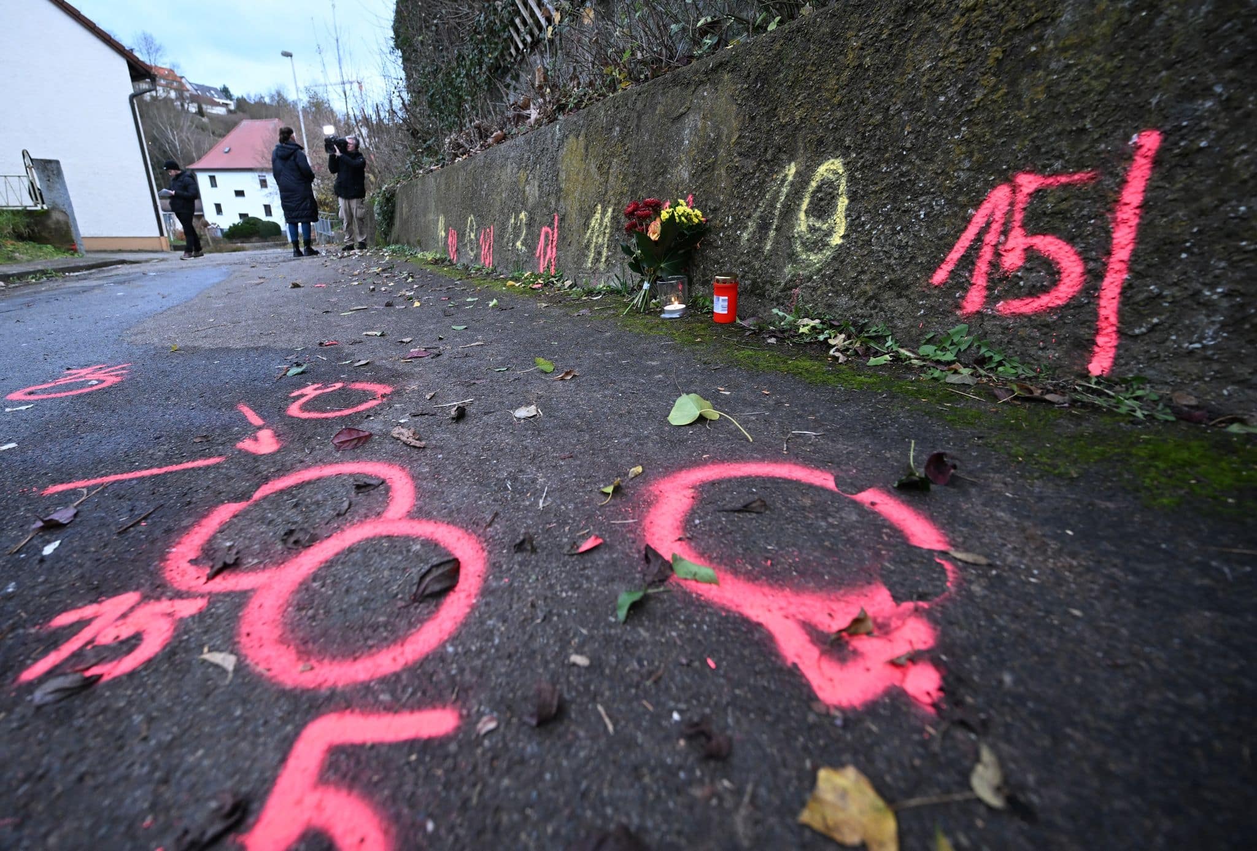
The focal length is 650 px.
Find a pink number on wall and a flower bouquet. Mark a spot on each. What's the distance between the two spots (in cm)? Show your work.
Pink number on wall: at (1054, 248), depth ≈ 117.7 cm
Flower bouquet: at (660, 242), depth ≈ 172.3 cm
Gap across the image ≈ 70.5 cm
Depth gap = 172.3 − 117.7 = 54.6 cm
Total distance = √(gap across the image² + depth gap²) = √(70.5² + 54.6²) = 89.2 cm
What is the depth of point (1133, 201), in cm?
110.9
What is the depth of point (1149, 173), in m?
1.096
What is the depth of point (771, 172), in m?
1.550
